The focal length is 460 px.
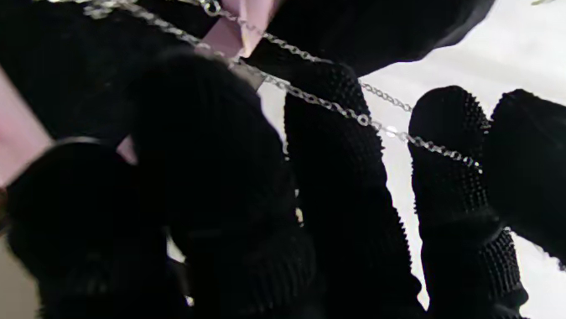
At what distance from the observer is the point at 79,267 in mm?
72

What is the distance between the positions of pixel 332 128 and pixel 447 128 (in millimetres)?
27

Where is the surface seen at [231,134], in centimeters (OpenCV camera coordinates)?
(-0.7, -0.4, 6.7)

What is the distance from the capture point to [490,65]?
1.933 ft

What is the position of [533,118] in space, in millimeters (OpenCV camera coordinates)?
(44, -7, 74)

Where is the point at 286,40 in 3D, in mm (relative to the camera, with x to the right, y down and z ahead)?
(2, -44, 174)

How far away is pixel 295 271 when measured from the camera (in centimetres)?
7.4

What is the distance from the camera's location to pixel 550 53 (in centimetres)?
58.7

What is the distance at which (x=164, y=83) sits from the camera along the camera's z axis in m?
0.068

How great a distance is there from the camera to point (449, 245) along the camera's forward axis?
10.2 centimetres

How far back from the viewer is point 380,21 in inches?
5.97

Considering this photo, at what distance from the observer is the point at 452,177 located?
0.336 ft

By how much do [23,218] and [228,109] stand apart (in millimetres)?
32

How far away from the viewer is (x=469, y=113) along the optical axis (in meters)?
0.101

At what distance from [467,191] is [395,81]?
1.690 feet

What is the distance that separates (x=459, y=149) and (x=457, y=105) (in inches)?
0.44
